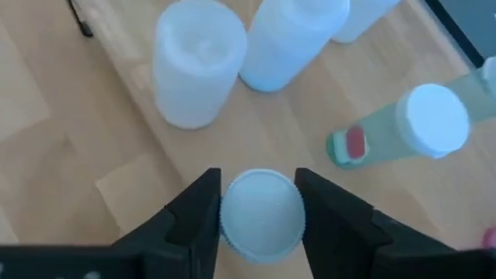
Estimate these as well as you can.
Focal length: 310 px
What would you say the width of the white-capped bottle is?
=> Approximately 2.5 centimetres
